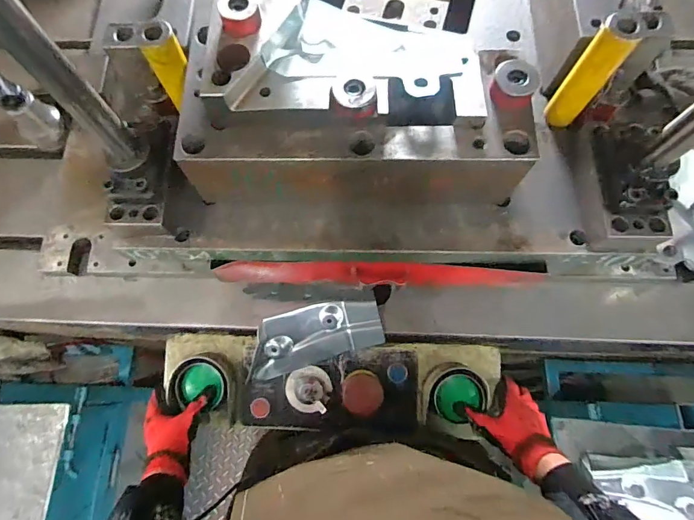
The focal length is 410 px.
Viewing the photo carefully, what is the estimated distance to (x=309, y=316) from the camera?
0.59 m

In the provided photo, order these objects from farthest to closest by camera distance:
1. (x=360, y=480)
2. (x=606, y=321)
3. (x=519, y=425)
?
(x=606, y=321)
(x=519, y=425)
(x=360, y=480)

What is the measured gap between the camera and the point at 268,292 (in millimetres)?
598

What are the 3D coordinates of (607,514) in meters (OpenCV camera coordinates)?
(0.256, 0.252, 0.421)

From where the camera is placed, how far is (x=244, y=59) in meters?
0.41

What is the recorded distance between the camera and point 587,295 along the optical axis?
2.135 feet

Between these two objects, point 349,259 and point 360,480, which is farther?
point 349,259

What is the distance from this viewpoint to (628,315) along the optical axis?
0.64m

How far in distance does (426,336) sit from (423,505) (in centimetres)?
33.3

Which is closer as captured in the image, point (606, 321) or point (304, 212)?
point (304, 212)

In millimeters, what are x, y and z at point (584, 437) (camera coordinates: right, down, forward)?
(536, 403, 965)

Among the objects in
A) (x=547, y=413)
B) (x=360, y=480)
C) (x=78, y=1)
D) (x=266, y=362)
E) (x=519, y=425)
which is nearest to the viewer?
(x=360, y=480)

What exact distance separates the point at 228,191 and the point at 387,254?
8.40 inches

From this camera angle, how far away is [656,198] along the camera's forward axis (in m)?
0.46

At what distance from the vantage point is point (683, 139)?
403 mm

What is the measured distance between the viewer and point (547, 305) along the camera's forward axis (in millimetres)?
672

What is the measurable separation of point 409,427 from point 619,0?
746 mm

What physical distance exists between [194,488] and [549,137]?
778mm

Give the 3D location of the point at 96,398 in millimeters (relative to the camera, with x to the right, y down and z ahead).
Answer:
(-551, 303, 880)

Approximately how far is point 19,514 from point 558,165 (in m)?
1.27

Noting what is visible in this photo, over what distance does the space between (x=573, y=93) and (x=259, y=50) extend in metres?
0.37

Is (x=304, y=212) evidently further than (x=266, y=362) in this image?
No

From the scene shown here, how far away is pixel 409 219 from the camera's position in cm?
52.4
